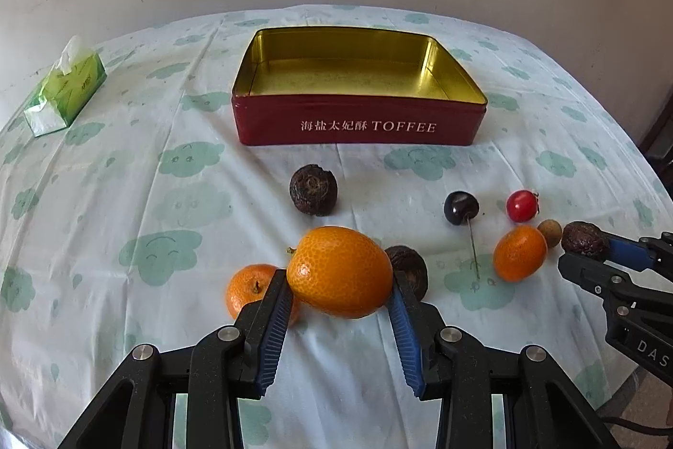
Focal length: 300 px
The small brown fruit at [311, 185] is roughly 1.3 in across.
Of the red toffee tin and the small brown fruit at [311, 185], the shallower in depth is the small brown fruit.
